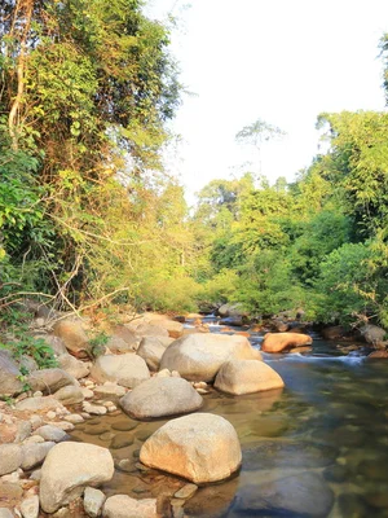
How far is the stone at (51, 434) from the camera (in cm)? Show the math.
Edge pixels: (35, 430), (68, 436)
Actual size ≈ 33.0 cm
Size in the image = √((68 - 35)² + (436 - 430)²) = 34 px
Focal length ≈ 420 px
Distance from the camera = focal length × actual size / size in the image = 420 × 33.0 / 34 = 407.6 cm
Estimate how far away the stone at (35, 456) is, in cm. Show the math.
Edge pixels: (22, 445), (54, 445)
Actual size ≈ 26.9 cm
Size in the image = 54 - 22 = 32 px
Distance from the camera = focal length × actual size / size in the image = 420 × 26.9 / 32 = 353.1 cm
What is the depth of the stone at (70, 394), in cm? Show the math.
Edge pixels: (53, 397), (82, 390)
Actual size ≈ 37.5 cm
Size in the image = √((82 - 53)² + (397 - 390)²) = 30 px
Distance from the camera = focal length × actual size / size in the image = 420 × 37.5 / 30 = 525.0 cm
